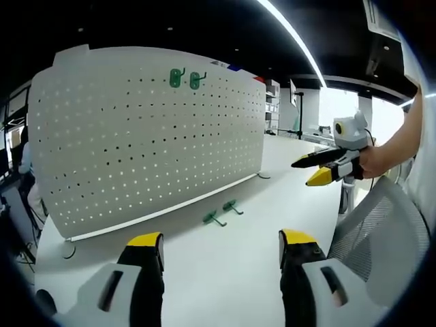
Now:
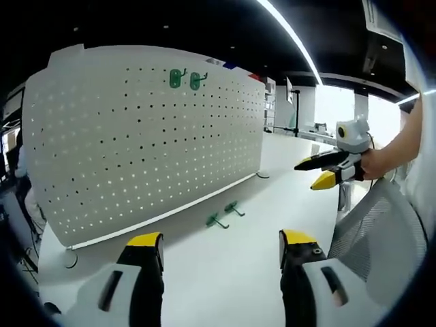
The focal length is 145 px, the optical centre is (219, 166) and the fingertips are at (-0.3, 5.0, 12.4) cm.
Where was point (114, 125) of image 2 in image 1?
[116, 122]
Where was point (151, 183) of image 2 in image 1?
[150, 179]
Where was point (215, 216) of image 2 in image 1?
[213, 213]
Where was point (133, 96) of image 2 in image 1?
[135, 94]
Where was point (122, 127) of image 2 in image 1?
[124, 123]
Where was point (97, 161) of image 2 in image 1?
[99, 155]
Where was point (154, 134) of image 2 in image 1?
[155, 131]
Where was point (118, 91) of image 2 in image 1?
[120, 89]
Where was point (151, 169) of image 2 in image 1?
[151, 165]
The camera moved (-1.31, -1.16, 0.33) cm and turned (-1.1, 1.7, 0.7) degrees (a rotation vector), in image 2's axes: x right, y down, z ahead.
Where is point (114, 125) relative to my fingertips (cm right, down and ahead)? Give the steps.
Match in image 1: (116, 122)
Lens distortion: too large to triangulate
Depth by eye ≈ 19.7 cm
Right of the camera ≈ -18.6 cm
Down from the camera ≈ -7.2 cm
From the fingertips = (right, down, depth) - fingertips = (-18.6, -7.2, 19.7) - (-0.3, 5.0, 12.4) = (-18.3, -12.2, 7.3) cm
Between the fingers? no
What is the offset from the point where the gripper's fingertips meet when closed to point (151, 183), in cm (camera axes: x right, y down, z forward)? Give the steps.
Match in image 1: (150, 179)
Lens distortion: small
With the camera's turn undone = (150, 179) rotated by (1.1, -1.7, -0.7) degrees = (145, 177)
Disparity in x = 145 - 151 = -6 px, too small to triangulate
Depth by eye ≈ 28.3 cm
Right of the camera ≈ -14.6 cm
Down from the camera ≈ 3.6 cm
From the fingertips = (right, down, depth) - fingertips = (-14.6, 3.6, 28.3) - (-0.3, 5.0, 12.4) = (-14.3, -1.4, 15.9) cm
Between the fingers? no
